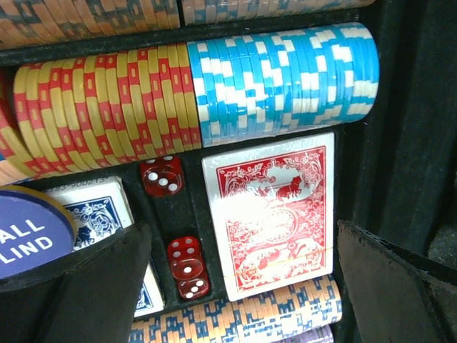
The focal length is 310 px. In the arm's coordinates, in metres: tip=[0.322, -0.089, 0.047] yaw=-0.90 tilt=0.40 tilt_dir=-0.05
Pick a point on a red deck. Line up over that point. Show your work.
Red deck: pixel (271, 215)
Spot straight below the gripper: (237, 215)
Offset right in the image ≈ 0.018 m
Offset up in the image ≈ -0.003 m
Image right, in the arm's axes = (cos(yaw), sin(yaw)) = (cos(-0.90), sin(-0.90)) = (0.622, -0.783)
Image up, in the arm's axes = (-sin(yaw), cos(yaw)) = (0.783, 0.622)
Move = offset right × image right + offset up × image up = 0.018 × (0.622, -0.783) + (-0.003) × (0.783, 0.622) = (0.009, -0.016) m
New position = tip + move = (0.322, -0.089) + (0.009, -0.016) = (0.331, -0.105) m
Length of the move = √(0.009² + (-0.016)²) = 0.018 m
Already lined up (within 0.02 m)? 0.018 < 0.02, so yes
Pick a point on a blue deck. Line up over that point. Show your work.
Blue deck: pixel (100, 207)
Spot straight below the gripper: (237, 215)
Offset right in the image ≈ -0.062 m
Offset up in the image ≈ 0.018 m
Image right, in the arm's axes = (cos(yaw), sin(yaw)) = (cos(-0.90), sin(-0.90)) = (0.622, -0.783)
Image up, in the arm's axes = (-sin(yaw), cos(yaw)) = (0.783, 0.622)
Move = offset right × image right + offset up × image up = -0.062 × (0.622, -0.783) + 0.018 × (0.783, 0.622) = (-0.024, 0.060) m
New position = tip + move = (0.322, -0.089) + (-0.024, 0.060) = (0.298, -0.029) m
Length of the move = √((-0.024)² + 0.060²) = 0.065 m
Already lined up (within 0.02 m)? 0.065 ≥ 0.02, so no
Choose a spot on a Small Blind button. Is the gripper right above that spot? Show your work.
Small Blind button: pixel (0, 239)
Spot straight below the gripper: (237, 215)
Offset right in the image ≈ -0.099 m
Offset up in the image ≈ 0.015 m, after correcting for the viewing angle (in raw pixels, the point is below the landing spot)
Image right, in the arm's axes = (cos(yaw), sin(yaw)) = (cos(-0.90), sin(-0.90)) = (0.622, -0.783)
Image up, in the arm's axes = (-sin(yaw), cos(yaw)) = (0.783, 0.622)
Move = offset right × image right + offset up × image up = -0.099 × (0.622, -0.783) + 0.015 × (0.783, 0.622) = (-0.050, 0.087) m
New position = tip + move = (0.322, -0.089) + (-0.050, 0.087) = (0.272, -0.002) m
Length of the move = √((-0.050)² + 0.087²) = 0.100 m
Lined up (within 0.02 m)? 0.100 ≥ 0.02, so no
